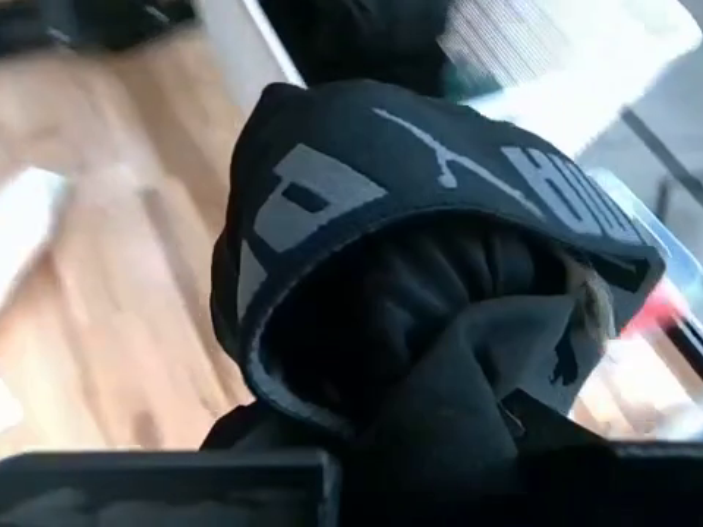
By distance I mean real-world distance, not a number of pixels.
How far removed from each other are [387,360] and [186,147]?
48.8 centimetres

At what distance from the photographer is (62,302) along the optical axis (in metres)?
0.412

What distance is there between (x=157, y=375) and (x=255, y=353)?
1.183 ft

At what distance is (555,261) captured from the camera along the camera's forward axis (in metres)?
0.099

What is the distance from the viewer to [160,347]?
0.405 meters

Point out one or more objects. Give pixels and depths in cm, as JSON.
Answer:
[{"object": "black cloth", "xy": [428, 278], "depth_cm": 8.4}]

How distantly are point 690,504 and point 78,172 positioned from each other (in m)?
0.543

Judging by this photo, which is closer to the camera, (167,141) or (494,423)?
(494,423)

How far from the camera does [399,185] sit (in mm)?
78

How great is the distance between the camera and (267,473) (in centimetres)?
3.4

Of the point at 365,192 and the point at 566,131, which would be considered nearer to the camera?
the point at 365,192

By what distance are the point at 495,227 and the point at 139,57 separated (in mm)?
590

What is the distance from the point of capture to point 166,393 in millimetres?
389

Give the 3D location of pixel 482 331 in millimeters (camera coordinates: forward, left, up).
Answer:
(82, -23, -12)

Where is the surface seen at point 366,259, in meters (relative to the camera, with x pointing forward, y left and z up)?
(0.083, -0.003, 0.001)

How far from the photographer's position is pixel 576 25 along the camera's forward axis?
1.363 feet

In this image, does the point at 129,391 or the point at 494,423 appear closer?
the point at 494,423

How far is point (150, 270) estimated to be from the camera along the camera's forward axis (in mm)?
436
